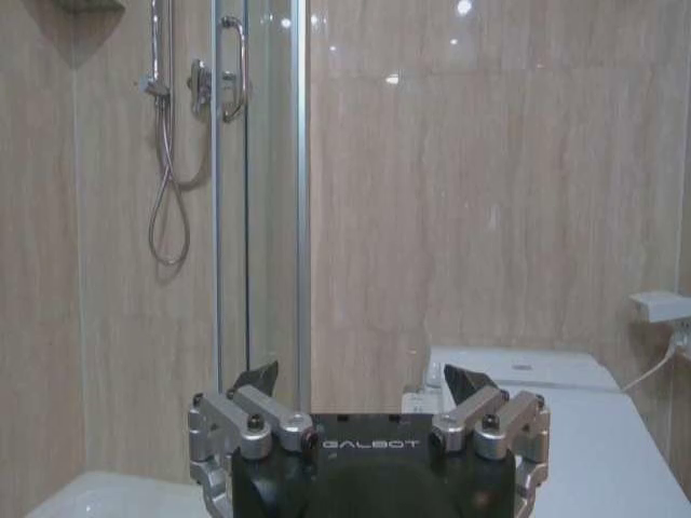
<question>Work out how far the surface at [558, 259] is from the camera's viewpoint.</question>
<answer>Approximately 1.018 metres.</answer>
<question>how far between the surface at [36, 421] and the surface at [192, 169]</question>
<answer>Approximately 0.811 metres.</answer>
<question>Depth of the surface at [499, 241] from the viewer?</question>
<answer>Approximately 1.040 metres.</answer>
